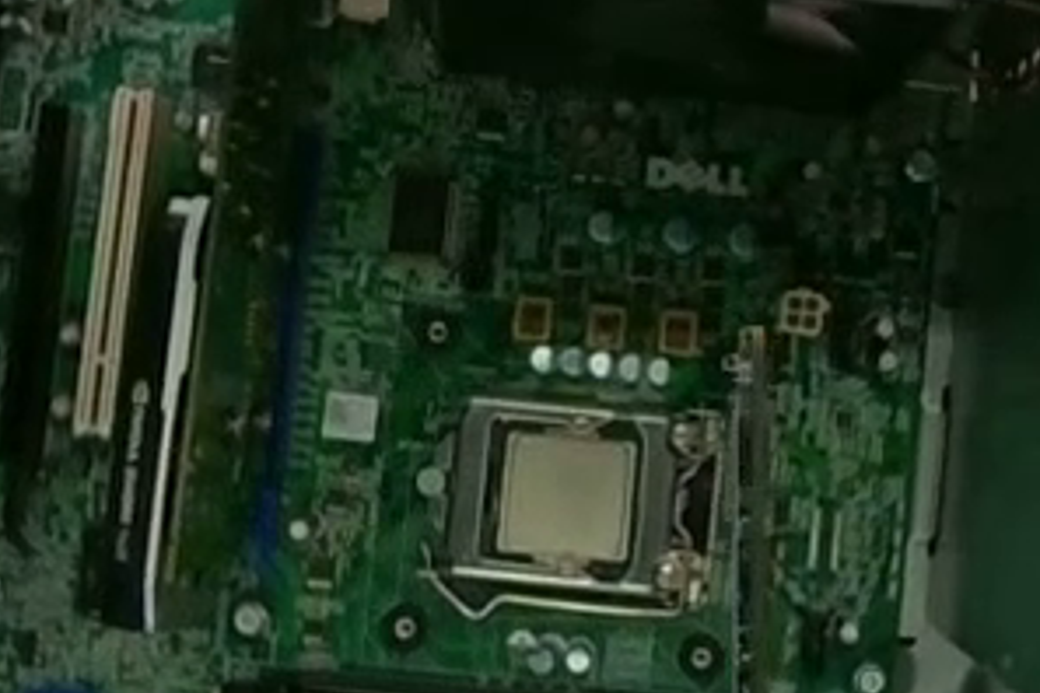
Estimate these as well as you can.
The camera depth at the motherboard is 0.350 m.
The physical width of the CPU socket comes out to 0.066 m.
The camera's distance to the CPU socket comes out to 0.347 m.
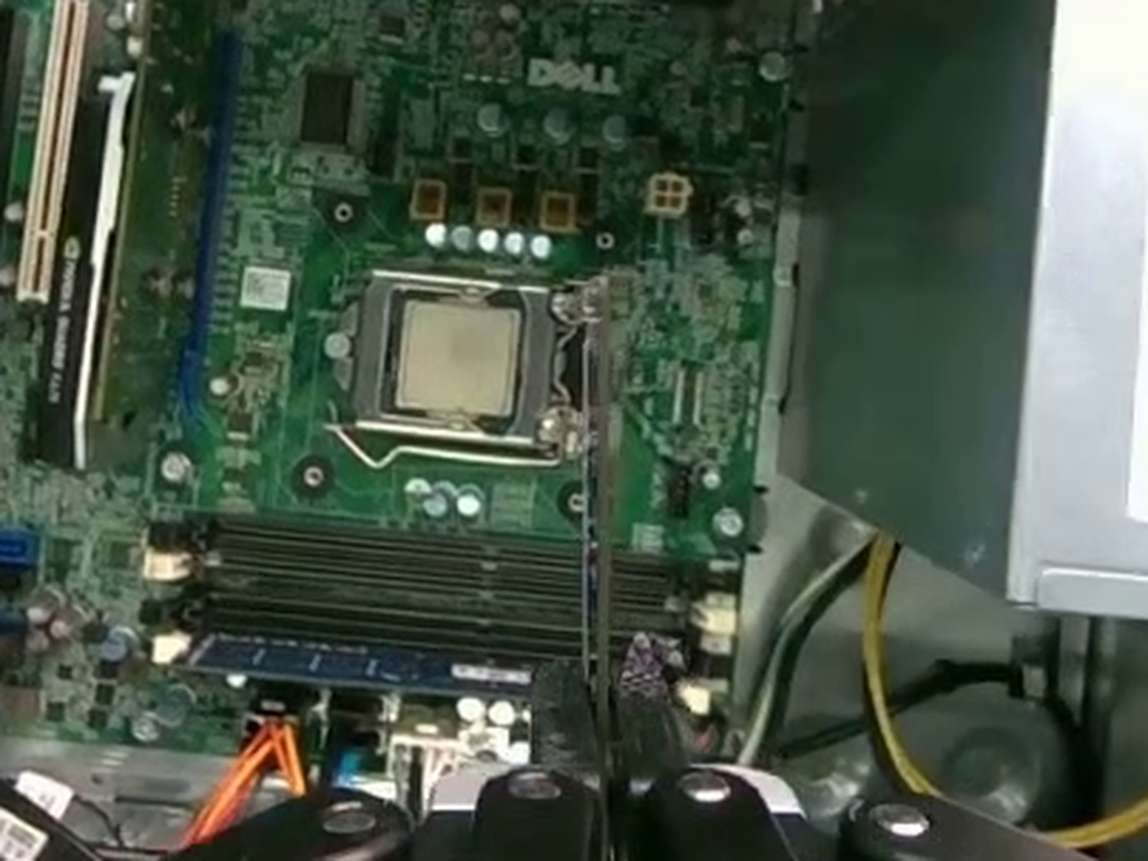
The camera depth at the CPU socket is 0.316 m.
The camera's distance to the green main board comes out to 0.324 m.
